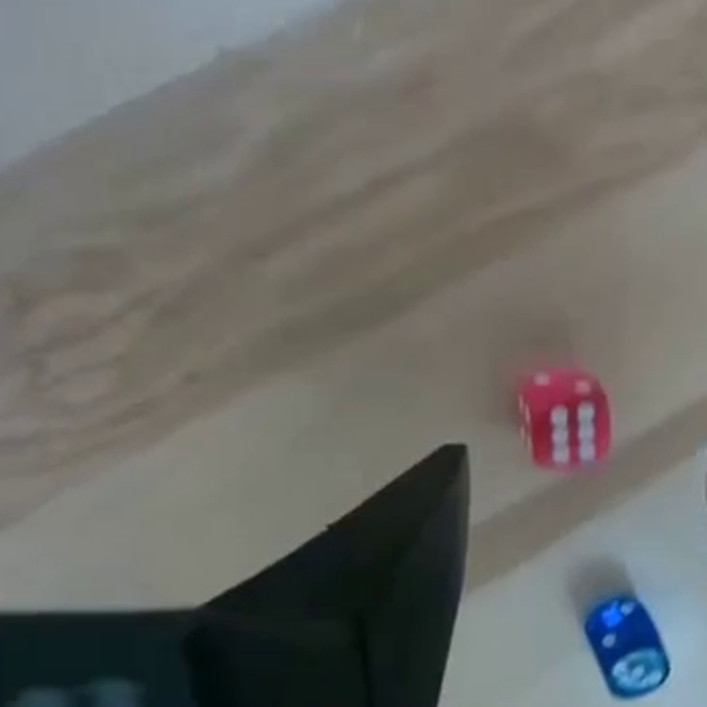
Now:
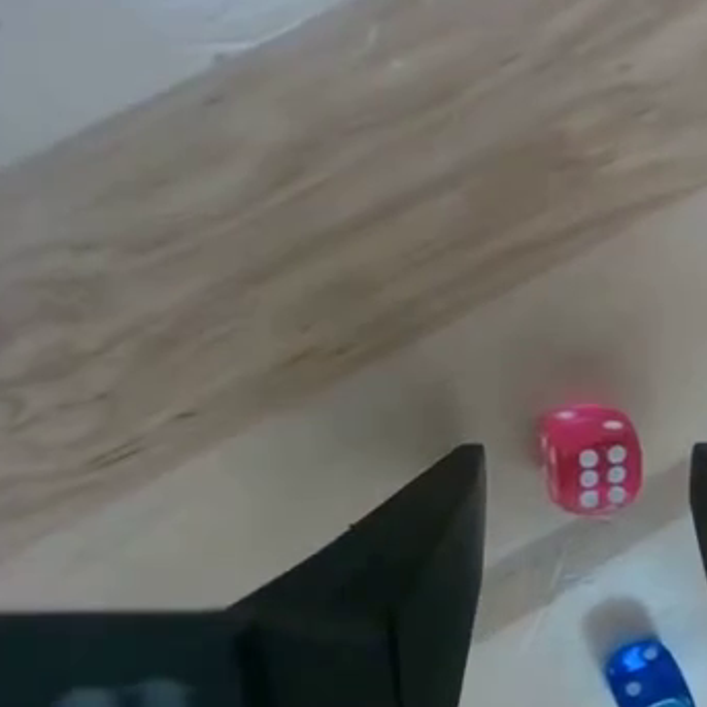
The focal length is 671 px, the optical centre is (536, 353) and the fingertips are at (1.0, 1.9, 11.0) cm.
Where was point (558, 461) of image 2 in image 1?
[532, 420]
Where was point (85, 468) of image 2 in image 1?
[105, 425]
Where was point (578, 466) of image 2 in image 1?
[550, 424]
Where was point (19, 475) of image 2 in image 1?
[47, 430]
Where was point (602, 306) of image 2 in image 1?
[575, 277]
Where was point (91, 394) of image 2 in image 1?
[108, 357]
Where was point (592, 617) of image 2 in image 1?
[572, 573]
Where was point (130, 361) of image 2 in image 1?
[143, 327]
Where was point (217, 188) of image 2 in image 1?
[217, 171]
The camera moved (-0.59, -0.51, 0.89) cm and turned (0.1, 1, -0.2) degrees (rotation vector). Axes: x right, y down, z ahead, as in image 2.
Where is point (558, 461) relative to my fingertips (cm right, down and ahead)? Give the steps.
In image 1: (532, 420)
Lens distortion: small
Corrected for the turn = (532, 420) rotated by (-0.1, -1, 0.2) degrees = (520, 421)
Disparity in y = 421 − 461 = -40 px
Pixels from centre = 421 − 353 = 68 px
Depth = (focal length × move down − pixels from centre × move ahead) / disparity = (671 × (-0.51) − 68 × 0.89) / (-40) = (-342.21 − 60.52) / (-40) = -402.73 / (-40) = 10.1 cm
Right of the camera = (x − centre x) × depth / focal length = (558 − 536) × 10.1 / 671 = 0.3 cm
Down from the camera = (y − centre y) × depth / focal length = (461 − 353) × 10.1 / 671 = 1.6 cm
Offset = (right, down, depth) − fingertips = (0.3, 1.6, 10.1) − (1.0, 1.9, 11.0) = (-0.7, -0.3, -0.9) cm
Would the fingertips close on that exact spot? yes
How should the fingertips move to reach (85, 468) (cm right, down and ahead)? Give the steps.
In image 1: (105, 425)
Lens distortion: small
Corrected for the turn = (105, 425) rotated by (-0.1, -1, 0.2) degrees = (88, 425)
Disparity in y = 425 − 468 = -43 px
Pixels from centre = 425 − 353 = 72 px
Depth = (focal length × move down − pixels from centre × move ahead) / disparity = (671 × (-0.51) − 72 × 0.89) / (-43) = (-342.21 − 64.08) / (-43) = -406.29 / (-43) = 9.4 cm
Right of the camera = (x − centre x) × depth / focal length = (85 − 536) × 9.4 / 671 = -6.3 cm
Down from the camera = (y − centre y) × depth / focal length = (468 − 353) × 9.4 / 671 = 1.6 cm
Offset = (right, down, depth) − fingertips = (-6.3, 1.6, 9.4) − (1.0, 1.9, 11.0) = (-7.3, -0.3, -1.6) cm
Would the fingertips close on that exact spot? no
